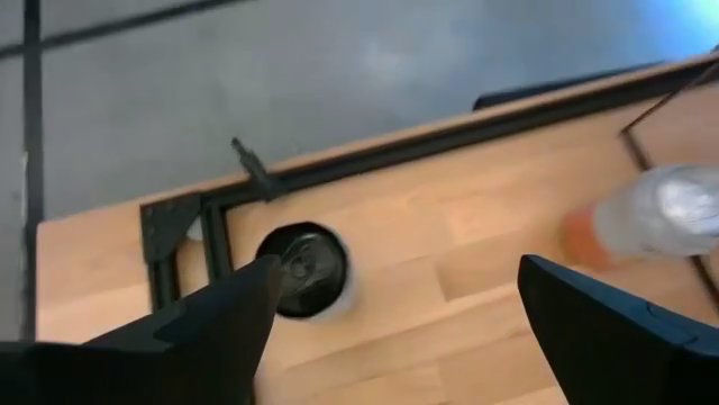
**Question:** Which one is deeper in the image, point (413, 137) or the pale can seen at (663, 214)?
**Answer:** point (413, 137)

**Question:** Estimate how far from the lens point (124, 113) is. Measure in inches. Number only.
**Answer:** 53.8

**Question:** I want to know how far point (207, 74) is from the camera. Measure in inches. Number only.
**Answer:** 55.1

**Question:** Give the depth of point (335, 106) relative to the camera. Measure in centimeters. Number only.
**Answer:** 133.6

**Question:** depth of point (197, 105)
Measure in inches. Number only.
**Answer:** 53.6

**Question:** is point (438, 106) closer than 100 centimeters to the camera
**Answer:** no

